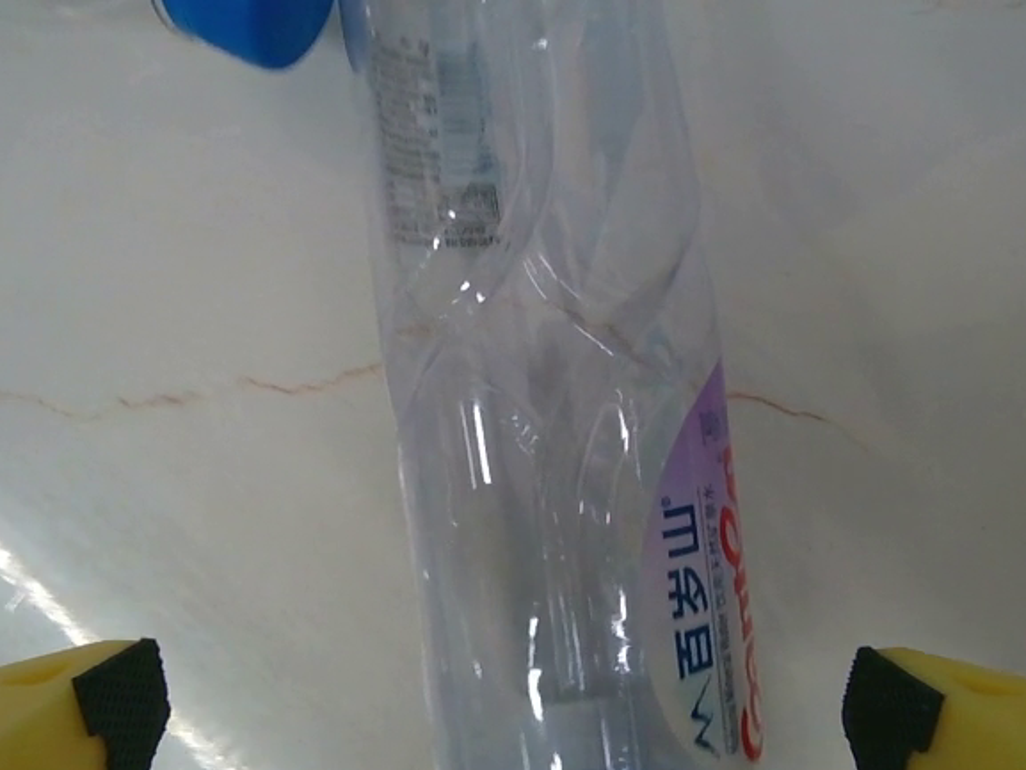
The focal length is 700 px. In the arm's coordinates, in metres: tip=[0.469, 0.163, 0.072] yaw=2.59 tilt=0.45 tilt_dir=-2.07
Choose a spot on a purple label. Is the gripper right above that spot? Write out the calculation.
Purple label: pixel (697, 600)
Going straight down, the gripper lands at: (508, 581)
Offset right in the image ≈ 0.027 m
Offset up in the image ≈ 0.010 m, after correcting for the viewing angle (in raw pixels, the point is below the landing spot)
Image right, in the arm's axes = (cos(yaw), sin(yaw)) = (cos(2.59), sin(2.59)) = (-0.852, 0.524)
Image up, in the arm's axes = (-sin(yaw), cos(yaw)) = (-0.524, -0.852)
Move = offset right * image right + offset up * image up = 0.027 * (-0.852, 0.524) + 0.010 * (-0.524, -0.852) = (-0.028, 0.006) m
New position = tip + move = (0.469, 0.163) + (-0.028, 0.006) = (0.441, 0.169) m
Length of the move = sqrt((-0.028)^2 + 0.006^2) = 0.029 m
Lined up (within 0.02 m)? 0.029 >= 0.02, so no
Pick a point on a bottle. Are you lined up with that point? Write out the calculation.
Bottle: pixel (546, 310)
Going straight down, the gripper lands at: (508, 581)
Offset right in the image ≈ 0.008 m
Offset up in the image ≈ 0.058 m
Image right, in the arm's axes = (cos(yaw), sin(yaw)) = (cos(2.59), sin(2.59)) = (-0.852, 0.524)
Image up, in the arm's axes = (-sin(yaw), cos(yaw)) = (-0.524, -0.852)
Move = offset right * image right + offset up * image up = 0.008 * (-0.852, 0.524) + 0.058 * (-0.524, -0.852) = (-0.037, -0.045) m
New position = tip + move = (0.469, 0.163) + (-0.037, -0.045) = (0.432, 0.118) m
Length of the move = sqrt((-0.037)^2 + (-0.045)^2) = 0.058 m
Lined up (within 0.02 m)? 0.058 >= 0.02, so no
